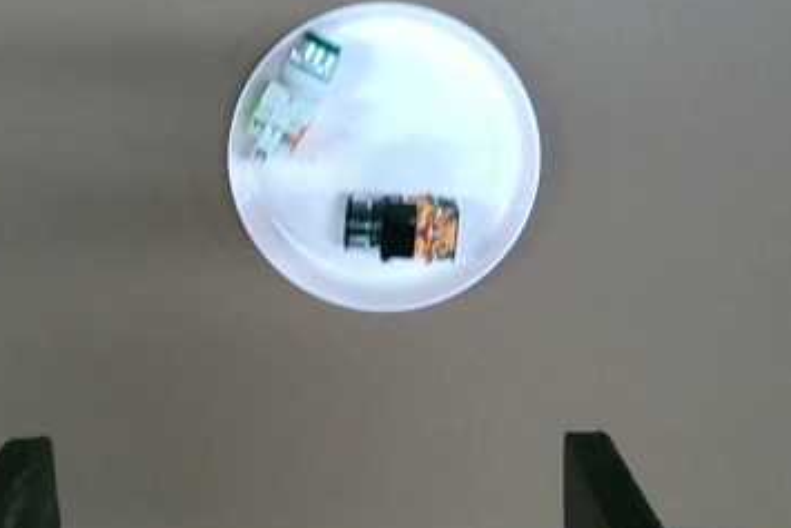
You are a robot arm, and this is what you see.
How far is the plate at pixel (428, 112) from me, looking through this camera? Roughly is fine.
21 inches
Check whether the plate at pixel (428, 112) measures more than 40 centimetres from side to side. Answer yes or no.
no
